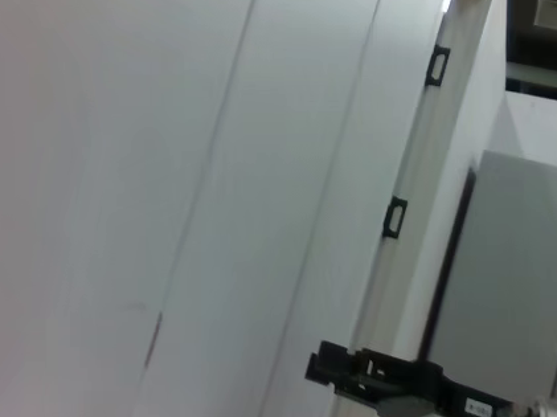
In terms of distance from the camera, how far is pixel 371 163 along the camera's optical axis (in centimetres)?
107.9

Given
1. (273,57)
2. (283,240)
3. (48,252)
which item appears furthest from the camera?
(283,240)

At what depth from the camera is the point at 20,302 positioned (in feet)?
1.409

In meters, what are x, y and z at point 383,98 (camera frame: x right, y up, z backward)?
(0.136, 0.143, -1.049)

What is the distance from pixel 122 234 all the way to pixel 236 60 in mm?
171

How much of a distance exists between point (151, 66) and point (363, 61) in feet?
1.555

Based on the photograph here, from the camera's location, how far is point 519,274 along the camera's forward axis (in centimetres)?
213.0

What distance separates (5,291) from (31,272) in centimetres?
1.9

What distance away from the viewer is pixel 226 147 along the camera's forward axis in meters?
0.624

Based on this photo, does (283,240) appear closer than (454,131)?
Yes

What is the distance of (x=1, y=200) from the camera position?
39.3cm

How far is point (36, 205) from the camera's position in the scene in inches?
16.48

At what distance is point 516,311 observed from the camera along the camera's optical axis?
2.118 m

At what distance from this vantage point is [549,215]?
2.146 metres

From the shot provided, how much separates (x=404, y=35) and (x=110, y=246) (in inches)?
26.12

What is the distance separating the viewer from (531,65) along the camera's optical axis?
11.861ft

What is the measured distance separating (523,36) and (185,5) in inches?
125.93

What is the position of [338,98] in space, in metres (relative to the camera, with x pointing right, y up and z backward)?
(0.064, 0.118, -0.866)

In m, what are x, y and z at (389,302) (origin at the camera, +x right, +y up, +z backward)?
(0.206, -0.175, -1.495)

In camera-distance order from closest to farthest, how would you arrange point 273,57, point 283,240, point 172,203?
1. point 172,203
2. point 273,57
3. point 283,240

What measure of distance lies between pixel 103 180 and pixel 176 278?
15.0 centimetres

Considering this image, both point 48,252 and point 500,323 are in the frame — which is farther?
point 500,323

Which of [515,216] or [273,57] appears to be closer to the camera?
[273,57]
